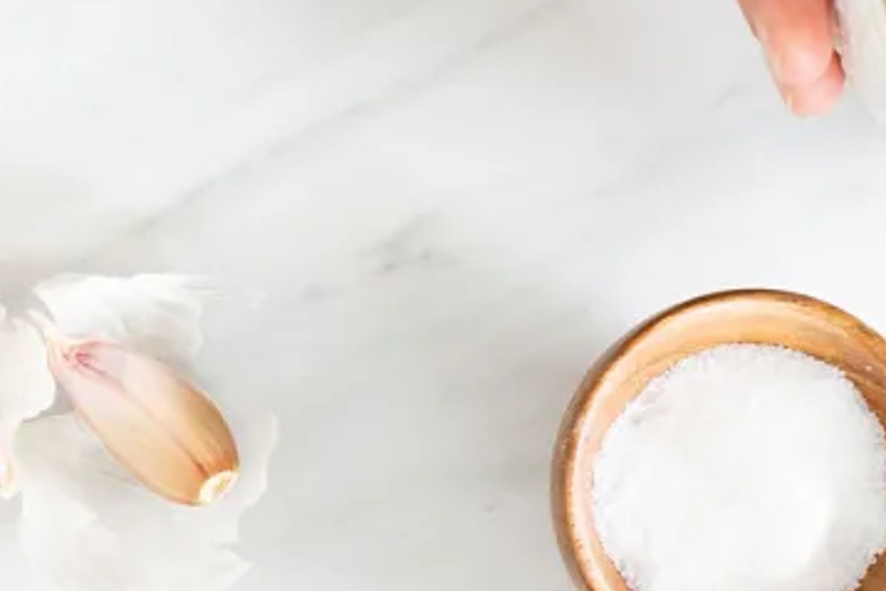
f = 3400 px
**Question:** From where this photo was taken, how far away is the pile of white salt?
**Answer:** approx. 0.55 meters

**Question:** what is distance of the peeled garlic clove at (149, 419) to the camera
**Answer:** approx. 0.53 meters

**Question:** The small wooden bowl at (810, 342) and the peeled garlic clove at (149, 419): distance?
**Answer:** approx. 0.10 meters

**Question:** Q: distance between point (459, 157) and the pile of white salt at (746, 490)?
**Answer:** approx. 0.07 meters

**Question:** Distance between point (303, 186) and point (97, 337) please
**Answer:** approx. 0.04 meters

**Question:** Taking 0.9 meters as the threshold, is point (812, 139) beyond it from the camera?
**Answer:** no

